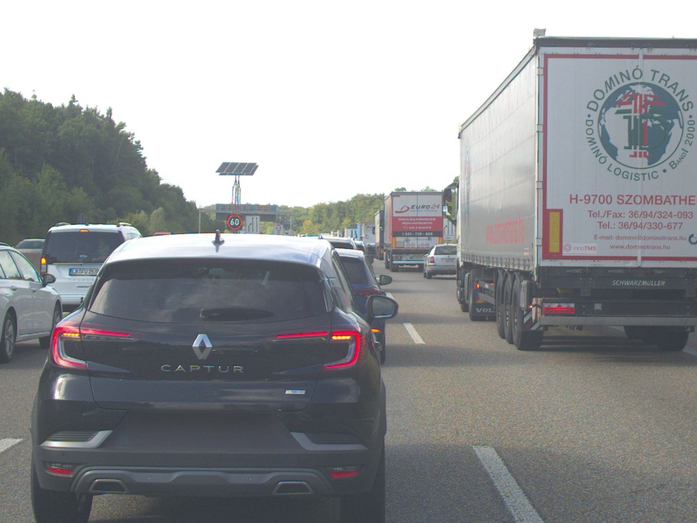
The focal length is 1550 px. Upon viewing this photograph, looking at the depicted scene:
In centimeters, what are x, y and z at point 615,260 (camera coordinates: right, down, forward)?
(321, -1, 1863)

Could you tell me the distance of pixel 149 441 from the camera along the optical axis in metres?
7.06

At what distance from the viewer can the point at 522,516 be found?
8.66 metres

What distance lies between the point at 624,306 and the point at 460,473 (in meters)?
8.89

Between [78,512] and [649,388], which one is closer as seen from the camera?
[78,512]

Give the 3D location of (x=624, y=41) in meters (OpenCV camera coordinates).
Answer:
(3.32, -2.64, 18.62)

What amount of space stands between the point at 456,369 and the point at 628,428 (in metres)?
5.67

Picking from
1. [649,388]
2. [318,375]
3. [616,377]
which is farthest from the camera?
[616,377]

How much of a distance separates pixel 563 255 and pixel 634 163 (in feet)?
4.58

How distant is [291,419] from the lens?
23.8 ft

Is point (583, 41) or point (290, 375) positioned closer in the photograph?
point (290, 375)

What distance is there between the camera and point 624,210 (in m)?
18.7

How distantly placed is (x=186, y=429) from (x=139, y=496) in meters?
0.38

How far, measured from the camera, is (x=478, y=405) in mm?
14514

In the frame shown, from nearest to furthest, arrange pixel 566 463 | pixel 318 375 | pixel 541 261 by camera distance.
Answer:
pixel 318 375
pixel 566 463
pixel 541 261

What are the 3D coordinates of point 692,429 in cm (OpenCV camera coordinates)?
(287, 139, 1288)

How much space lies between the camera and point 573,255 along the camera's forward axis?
734 inches

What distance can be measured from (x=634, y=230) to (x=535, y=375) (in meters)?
2.22

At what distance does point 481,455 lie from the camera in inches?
440

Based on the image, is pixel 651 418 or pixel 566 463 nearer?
pixel 566 463

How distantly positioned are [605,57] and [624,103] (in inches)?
23.5

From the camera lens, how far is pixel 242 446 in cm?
730

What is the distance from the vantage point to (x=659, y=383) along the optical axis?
16923 millimetres
